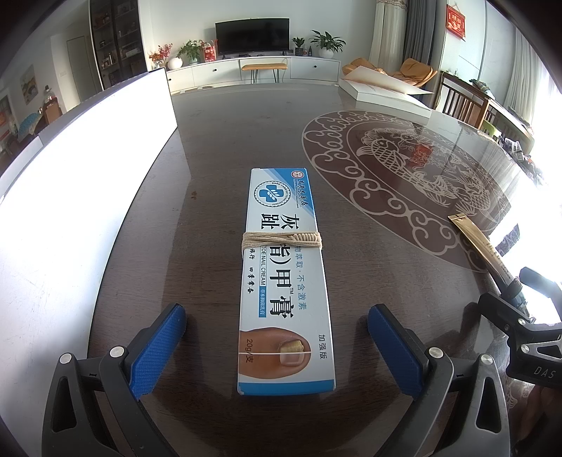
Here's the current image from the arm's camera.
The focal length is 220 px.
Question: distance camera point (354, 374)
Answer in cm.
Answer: approximately 9.5 cm

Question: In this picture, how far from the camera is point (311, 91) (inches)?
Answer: approximately 14.9 in

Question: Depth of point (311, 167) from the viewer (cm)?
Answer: approximately 19.5 cm

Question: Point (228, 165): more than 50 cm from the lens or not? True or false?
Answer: false

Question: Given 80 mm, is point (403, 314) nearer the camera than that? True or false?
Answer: false

